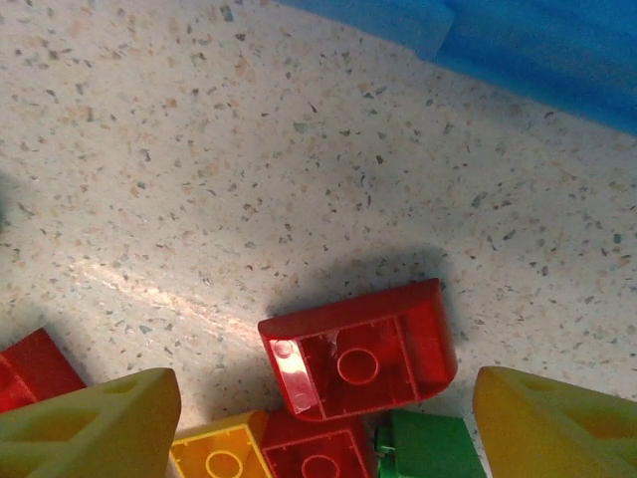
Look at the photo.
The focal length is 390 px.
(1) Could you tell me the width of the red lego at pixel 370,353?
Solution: 3.6 cm.
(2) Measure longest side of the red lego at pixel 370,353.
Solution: 5.8 cm.
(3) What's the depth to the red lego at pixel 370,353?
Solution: 12.2 cm.
